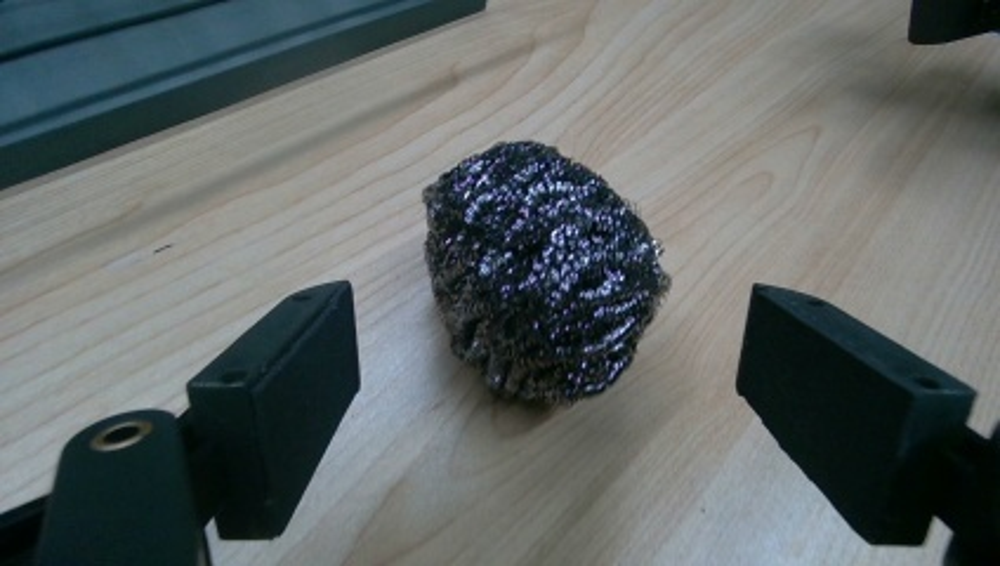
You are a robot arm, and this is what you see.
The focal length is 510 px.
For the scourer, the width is 61 millimetres.
